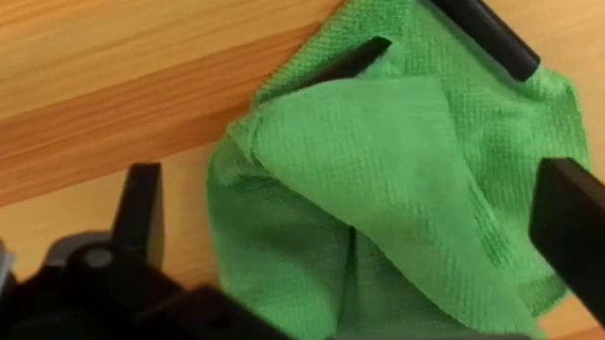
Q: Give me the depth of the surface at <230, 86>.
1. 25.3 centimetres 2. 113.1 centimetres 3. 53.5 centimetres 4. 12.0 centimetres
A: 1. 25.3 centimetres
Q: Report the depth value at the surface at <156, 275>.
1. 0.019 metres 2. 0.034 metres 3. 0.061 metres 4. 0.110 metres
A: 4. 0.110 metres
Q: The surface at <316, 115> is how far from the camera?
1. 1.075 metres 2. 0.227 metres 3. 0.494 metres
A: 2. 0.227 metres
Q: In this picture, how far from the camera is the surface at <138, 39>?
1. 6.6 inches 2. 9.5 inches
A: 2. 9.5 inches
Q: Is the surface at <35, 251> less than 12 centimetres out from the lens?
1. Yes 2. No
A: 2. No
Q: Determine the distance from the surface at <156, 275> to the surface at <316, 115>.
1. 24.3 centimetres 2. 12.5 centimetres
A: 2. 12.5 centimetres
